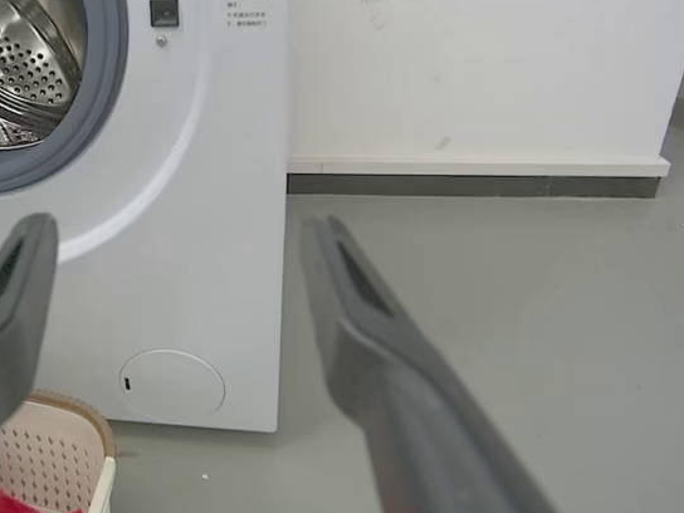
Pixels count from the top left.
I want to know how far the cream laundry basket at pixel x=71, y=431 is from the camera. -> Roughly 0.562 meters.
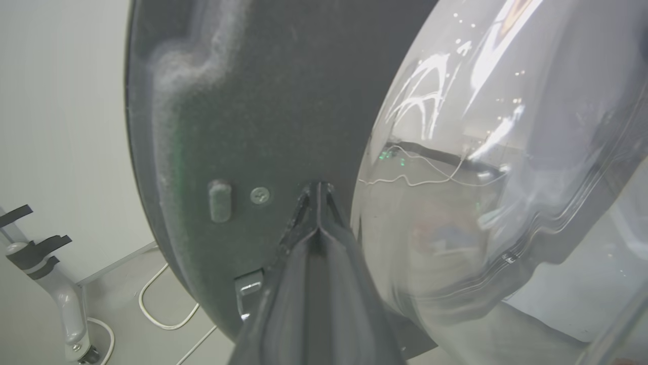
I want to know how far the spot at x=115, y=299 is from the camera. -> Roughly 0.756 meters.
